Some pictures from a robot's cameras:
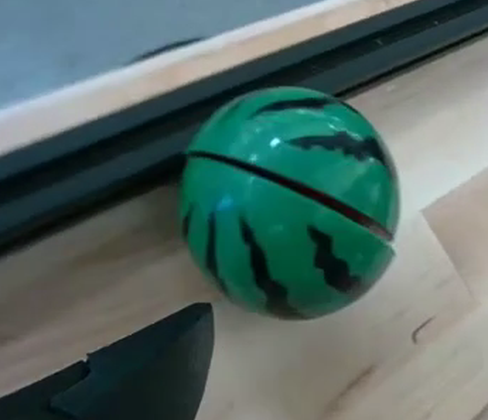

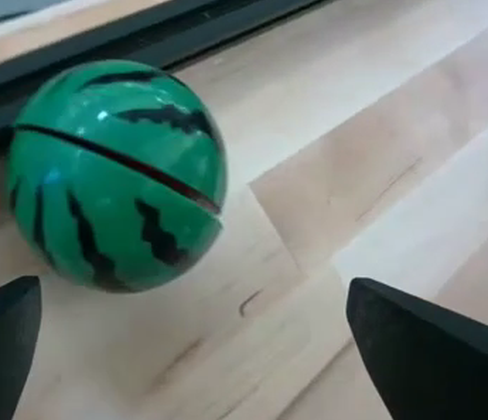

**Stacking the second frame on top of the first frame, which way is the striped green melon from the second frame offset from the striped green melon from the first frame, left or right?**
left

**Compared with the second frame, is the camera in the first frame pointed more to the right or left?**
left

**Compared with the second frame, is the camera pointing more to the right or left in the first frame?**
left

